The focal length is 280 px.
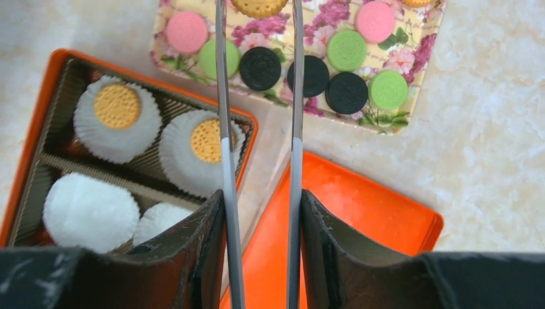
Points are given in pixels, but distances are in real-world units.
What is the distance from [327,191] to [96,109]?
0.27 metres

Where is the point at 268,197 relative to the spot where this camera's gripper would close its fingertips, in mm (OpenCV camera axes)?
(-1, 29, 181)

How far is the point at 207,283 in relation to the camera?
82 millimetres

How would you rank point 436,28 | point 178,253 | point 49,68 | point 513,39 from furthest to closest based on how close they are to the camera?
point 513,39
point 436,28
point 49,68
point 178,253

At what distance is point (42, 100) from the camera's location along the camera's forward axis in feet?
0.84

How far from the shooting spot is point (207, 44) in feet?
0.98

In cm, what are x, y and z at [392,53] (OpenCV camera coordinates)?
(13.7, -11.8, 31.7)

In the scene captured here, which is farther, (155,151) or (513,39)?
(513,39)

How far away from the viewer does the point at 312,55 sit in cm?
31.1

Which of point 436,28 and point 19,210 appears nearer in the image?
point 19,210

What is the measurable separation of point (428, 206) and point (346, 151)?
0.415 ft

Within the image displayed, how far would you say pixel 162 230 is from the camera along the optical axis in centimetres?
31.6

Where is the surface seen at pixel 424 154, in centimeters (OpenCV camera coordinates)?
(18.4, -0.2, 33.4)

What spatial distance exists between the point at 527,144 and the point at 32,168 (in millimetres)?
554

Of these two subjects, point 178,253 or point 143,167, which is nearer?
point 178,253

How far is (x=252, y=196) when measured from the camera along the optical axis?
1.078 ft

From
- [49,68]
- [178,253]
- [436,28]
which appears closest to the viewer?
[178,253]

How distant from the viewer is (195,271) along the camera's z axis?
7.0 centimetres

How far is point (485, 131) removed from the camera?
1.101ft

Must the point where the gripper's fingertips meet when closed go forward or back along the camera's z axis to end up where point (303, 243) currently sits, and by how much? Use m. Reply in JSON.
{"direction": "back", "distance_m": 0.031}

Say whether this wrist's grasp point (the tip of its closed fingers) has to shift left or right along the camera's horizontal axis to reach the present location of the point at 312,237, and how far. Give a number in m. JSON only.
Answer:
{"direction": "right", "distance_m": 0.018}

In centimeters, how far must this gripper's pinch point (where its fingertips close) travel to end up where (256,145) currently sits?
17.8

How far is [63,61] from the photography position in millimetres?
257

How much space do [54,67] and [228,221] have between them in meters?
0.25

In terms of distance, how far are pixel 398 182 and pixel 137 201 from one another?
1.001 feet

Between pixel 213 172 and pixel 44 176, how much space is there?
6.78 inches

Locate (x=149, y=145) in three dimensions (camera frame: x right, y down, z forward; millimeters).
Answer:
(-129, -11, 290)
